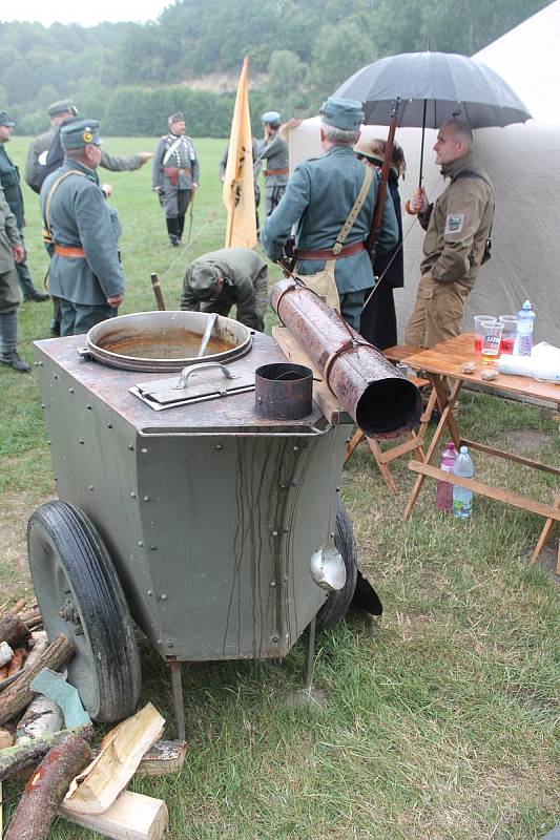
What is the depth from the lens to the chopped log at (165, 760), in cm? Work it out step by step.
Opposite edges: (142, 759), (185, 759)
True size across the line of sight ≈ 14.0 cm
Size in the image = 185 − 142 = 43 px
Focal length ≈ 750 px
Depth = focal length × true size / size in the image = 750 × 14.0 / 43 = 244.2 cm
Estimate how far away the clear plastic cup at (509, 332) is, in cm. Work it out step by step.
Opposite edges: (508, 315), (508, 354)
True size across the line of sight ≈ 20.4 cm
Size in the image = 354 − 315 = 39 px
Depth = focal length × true size / size in the image = 750 × 20.4 / 39 = 392.3 cm
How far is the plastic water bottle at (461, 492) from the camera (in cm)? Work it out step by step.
Opposite edges: (464, 445), (461, 519)
True size across the line of sight ≈ 40.1 cm
Size in the image = √((464 − 461)² + (519 − 445)²) = 74 px
Depth = focal length × true size / size in the image = 750 × 40.1 / 74 = 406.4 cm
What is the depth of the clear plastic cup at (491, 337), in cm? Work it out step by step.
Opposite edges: (493, 319), (490, 361)
True size across the line of sight ≈ 21.6 cm
Size in the image = √((493 − 490)² + (361 − 319)²) = 42 px
Depth = focal length × true size / size in the image = 750 × 21.6 / 42 = 385.7 cm
